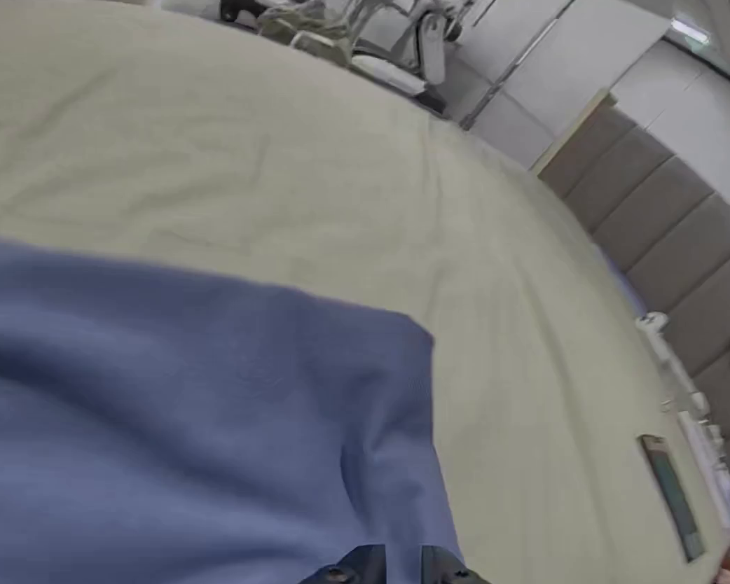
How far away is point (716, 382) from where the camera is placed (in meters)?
0.611

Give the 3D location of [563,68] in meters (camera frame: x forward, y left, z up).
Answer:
(2.492, -1.391, 1.760)

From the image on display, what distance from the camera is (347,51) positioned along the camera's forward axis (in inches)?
52.37

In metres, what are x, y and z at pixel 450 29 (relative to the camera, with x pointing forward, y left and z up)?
(2.188, -0.477, 1.706)

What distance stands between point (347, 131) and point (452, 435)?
1.387ft

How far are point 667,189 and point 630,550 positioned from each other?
933 mm

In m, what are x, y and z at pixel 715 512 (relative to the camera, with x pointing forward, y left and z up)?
(0.364, -0.521, -0.298)

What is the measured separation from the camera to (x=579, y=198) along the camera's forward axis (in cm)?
104.1

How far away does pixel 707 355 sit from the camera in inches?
25.36

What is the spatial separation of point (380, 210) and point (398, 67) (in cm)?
240.6

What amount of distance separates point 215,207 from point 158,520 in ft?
0.668

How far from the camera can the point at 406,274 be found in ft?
1.066

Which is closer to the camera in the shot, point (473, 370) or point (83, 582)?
point (83, 582)

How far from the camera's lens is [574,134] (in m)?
1.106

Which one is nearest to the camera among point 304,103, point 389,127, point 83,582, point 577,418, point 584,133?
point 83,582

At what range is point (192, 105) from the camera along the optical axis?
35.6 cm

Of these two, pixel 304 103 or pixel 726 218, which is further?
pixel 726 218

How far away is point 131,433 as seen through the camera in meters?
0.129

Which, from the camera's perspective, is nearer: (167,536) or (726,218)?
(167,536)

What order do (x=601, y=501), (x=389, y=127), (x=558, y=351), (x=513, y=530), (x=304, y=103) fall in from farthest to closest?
(x=389, y=127) → (x=304, y=103) → (x=558, y=351) → (x=601, y=501) → (x=513, y=530)

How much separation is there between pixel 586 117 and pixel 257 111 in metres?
1.098

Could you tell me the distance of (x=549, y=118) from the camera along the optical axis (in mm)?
2549

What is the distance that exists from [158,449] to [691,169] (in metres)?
1.160
